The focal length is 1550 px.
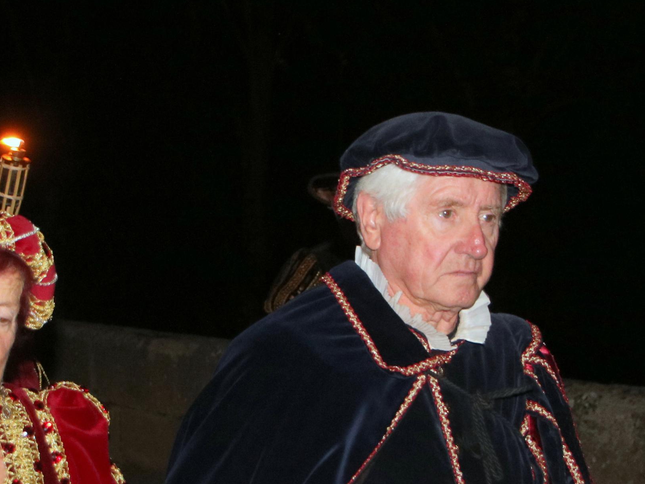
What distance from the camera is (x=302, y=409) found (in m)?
2.74

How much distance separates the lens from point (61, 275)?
23.7 metres

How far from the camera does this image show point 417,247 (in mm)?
2818

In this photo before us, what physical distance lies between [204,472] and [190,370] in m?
7.08

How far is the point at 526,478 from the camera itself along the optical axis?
9.44 ft

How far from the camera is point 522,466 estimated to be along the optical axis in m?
2.88

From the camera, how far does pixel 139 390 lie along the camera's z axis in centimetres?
1034

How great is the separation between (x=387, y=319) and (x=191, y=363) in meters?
7.07

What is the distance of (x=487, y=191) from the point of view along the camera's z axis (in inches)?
112

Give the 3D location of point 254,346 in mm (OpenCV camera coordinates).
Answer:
(-124, 191, 2839)

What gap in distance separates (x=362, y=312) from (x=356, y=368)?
0.42ft

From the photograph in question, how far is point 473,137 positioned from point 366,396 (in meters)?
0.50

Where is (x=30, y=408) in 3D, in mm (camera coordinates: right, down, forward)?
(-528, 302, 2778)

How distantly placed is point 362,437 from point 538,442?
0.48 metres

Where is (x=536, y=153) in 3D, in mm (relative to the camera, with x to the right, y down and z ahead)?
(2373, -973, 17564)

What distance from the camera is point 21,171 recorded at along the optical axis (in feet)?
10.7

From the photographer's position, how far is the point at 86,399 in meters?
2.86

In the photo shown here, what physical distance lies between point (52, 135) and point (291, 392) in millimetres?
20160
